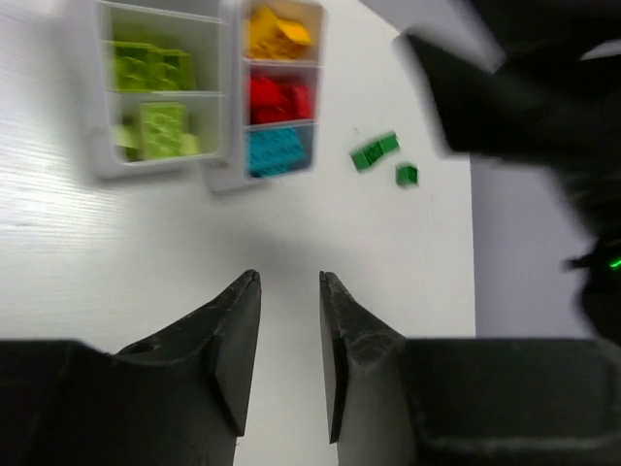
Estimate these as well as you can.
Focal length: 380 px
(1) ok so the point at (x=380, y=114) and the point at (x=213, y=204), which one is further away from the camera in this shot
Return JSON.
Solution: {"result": "point at (x=380, y=114)"}
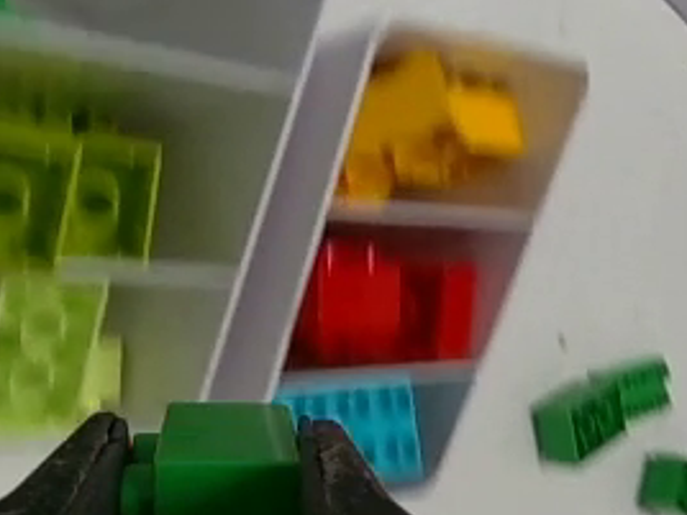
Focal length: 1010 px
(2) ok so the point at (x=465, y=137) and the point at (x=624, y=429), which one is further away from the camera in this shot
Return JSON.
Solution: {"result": "point at (x=624, y=429)"}
